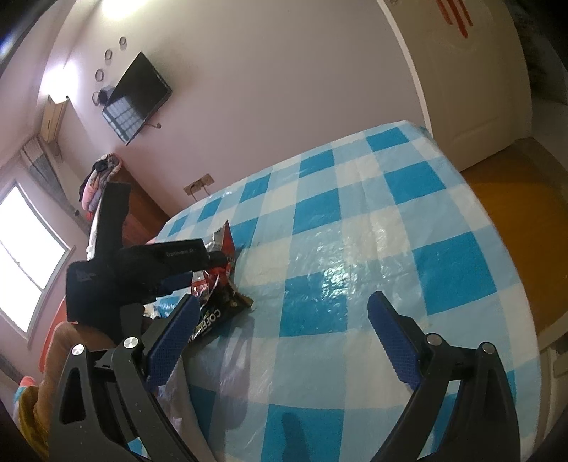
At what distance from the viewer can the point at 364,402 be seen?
0.327 feet

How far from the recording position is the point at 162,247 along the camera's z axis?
0.152 m

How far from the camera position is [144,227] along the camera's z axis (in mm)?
1806

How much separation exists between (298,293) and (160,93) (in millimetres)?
1536

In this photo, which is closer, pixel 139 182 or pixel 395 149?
pixel 395 149

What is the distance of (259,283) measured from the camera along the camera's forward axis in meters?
0.217

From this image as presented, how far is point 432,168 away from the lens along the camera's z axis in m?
0.193

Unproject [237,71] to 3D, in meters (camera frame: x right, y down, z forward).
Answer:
(-0.287, -0.965, 0.994)

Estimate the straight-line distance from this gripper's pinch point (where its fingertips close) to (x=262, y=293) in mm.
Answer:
82

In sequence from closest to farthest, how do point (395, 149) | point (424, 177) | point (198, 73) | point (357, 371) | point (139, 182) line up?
point (357, 371) < point (424, 177) < point (395, 149) < point (198, 73) < point (139, 182)

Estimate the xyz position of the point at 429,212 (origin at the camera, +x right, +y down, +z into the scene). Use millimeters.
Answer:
(128, -21, 164)

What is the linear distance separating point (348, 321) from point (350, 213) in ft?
0.365

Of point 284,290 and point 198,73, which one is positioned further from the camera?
point 198,73

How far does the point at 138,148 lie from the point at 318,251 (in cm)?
198.8

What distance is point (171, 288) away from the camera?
0.229 meters

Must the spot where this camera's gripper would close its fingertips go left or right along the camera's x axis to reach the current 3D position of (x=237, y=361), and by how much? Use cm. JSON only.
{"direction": "left", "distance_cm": 4.3}

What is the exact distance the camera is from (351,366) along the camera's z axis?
121 mm

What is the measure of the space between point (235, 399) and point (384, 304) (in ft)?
0.465

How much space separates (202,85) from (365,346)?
151.2 cm

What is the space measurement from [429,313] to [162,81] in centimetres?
160.5

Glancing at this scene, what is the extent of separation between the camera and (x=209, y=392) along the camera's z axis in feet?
0.502

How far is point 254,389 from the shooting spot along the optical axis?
0.459ft

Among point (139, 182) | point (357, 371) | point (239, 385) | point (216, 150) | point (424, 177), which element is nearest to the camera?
point (357, 371)

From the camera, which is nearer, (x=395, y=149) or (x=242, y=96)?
(x=395, y=149)

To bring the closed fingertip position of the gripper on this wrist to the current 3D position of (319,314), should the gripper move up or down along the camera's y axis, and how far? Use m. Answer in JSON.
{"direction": "down", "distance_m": 0.025}

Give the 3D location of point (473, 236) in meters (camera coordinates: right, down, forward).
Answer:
(0.148, 0.000, 0.125)

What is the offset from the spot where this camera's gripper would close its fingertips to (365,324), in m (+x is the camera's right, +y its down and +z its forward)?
(0.054, 0.025, 0.007)
